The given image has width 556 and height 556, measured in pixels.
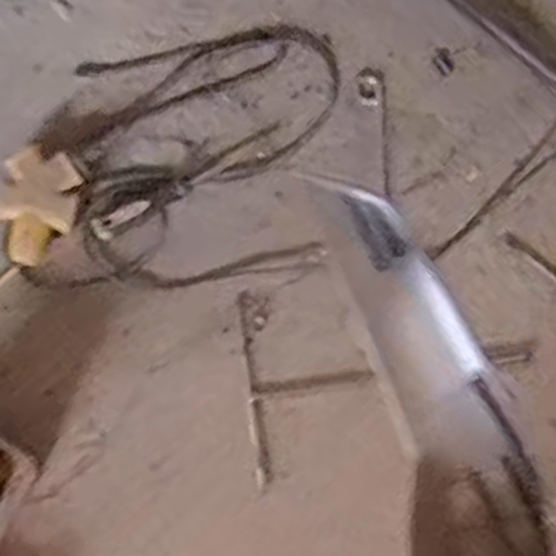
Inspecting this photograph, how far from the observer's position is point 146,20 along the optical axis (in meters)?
0.961

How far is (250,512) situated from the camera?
86.7 cm

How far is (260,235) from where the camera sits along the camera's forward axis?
0.921 metres

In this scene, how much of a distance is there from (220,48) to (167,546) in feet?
1.727

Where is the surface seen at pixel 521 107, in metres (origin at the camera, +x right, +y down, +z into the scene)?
(0.263, -0.186, 0.981)

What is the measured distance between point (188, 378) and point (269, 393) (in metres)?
0.084

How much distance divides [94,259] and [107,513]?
25.6cm

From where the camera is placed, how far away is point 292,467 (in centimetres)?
87.3

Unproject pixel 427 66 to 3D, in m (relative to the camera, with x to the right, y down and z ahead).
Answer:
(0.162, -0.232, 0.976)

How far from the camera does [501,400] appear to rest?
408 mm

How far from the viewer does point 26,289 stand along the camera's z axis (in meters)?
0.887

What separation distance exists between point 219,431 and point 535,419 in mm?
333

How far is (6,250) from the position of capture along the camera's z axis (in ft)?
2.936

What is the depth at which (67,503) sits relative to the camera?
0.864 m

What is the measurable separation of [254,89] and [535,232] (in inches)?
13.23

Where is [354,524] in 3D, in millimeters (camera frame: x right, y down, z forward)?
(73, 240, 865)

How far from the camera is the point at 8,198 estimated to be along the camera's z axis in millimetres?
878
